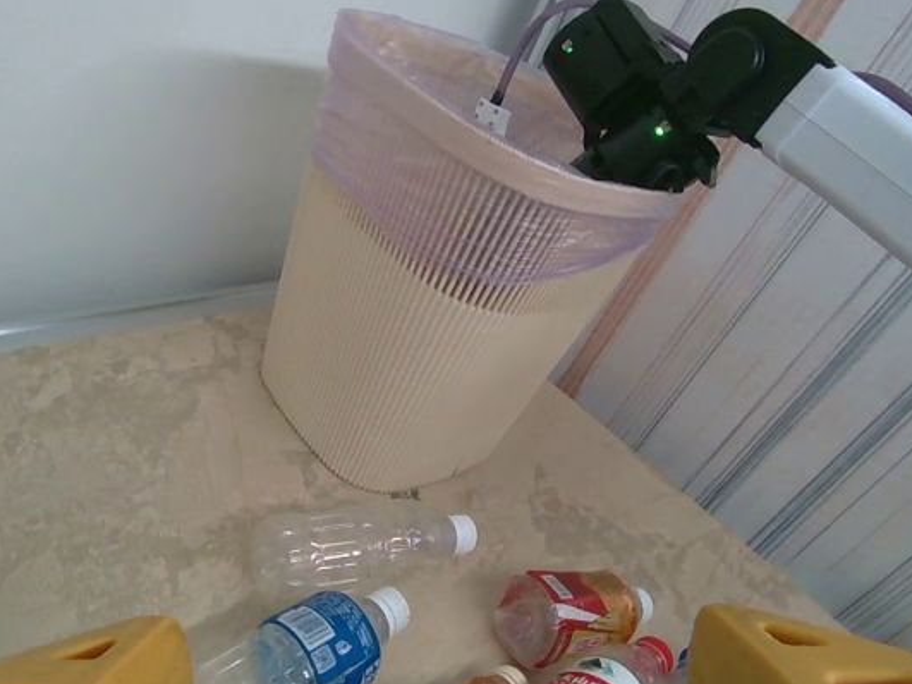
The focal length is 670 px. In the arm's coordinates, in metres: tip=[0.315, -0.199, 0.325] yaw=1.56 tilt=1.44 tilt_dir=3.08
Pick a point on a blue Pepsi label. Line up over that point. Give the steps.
Blue Pepsi label: at (328, 626)
Going straight down, the gripper lands: below the image
Offset right in the image ≈ 0.033 m
Offset up in the image ≈ 0.176 m
Image right, in the arm's axes = (cos(yaw), sin(yaw)) = (cos(1.56), sin(1.56)) = (0.011, 1.000)
Image up, in the arm's axes = (-sin(yaw), cos(yaw)) = (-1.000, 0.011)
Move = offset right · image right + offset up · image up = 0.033 · (0.011, 1.000) + 0.176 · (-1.000, 0.011) = (-0.176, 0.035) m
New position = tip + move = (0.315, -0.199) + (-0.176, 0.035) = (0.139, -0.164) m
Distance to move = √((-0.176)² + 0.035²) = 0.179 m
Already lined up (within 0.02 m)? 0.179 ≥ 0.02, so no
